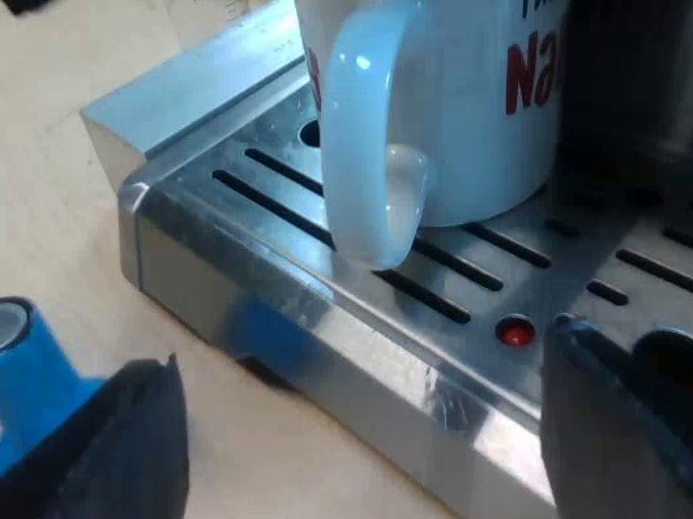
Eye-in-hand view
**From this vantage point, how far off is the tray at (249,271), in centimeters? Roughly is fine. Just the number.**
25

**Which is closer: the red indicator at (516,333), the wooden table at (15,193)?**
red indicator

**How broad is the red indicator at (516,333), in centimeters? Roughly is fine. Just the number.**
1

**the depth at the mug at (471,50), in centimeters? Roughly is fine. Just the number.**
21

